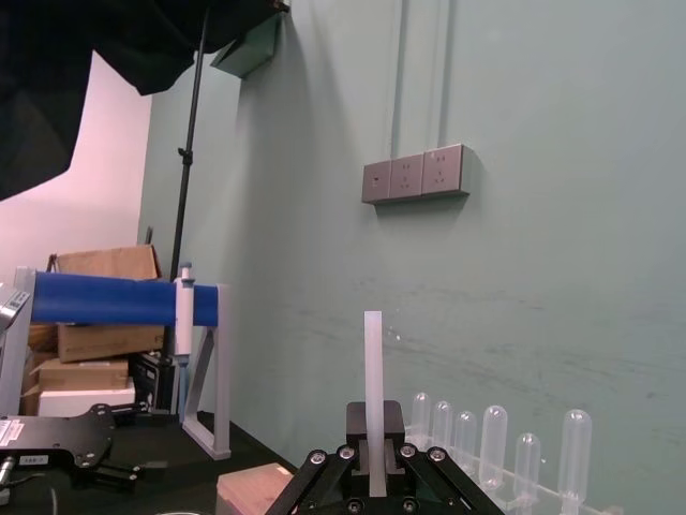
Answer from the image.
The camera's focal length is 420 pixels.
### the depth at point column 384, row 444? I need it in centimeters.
15.2

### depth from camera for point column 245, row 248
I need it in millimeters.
1425

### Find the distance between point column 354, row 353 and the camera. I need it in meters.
0.977

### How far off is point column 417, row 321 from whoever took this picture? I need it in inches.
33.3

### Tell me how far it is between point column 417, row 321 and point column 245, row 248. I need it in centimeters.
77.2

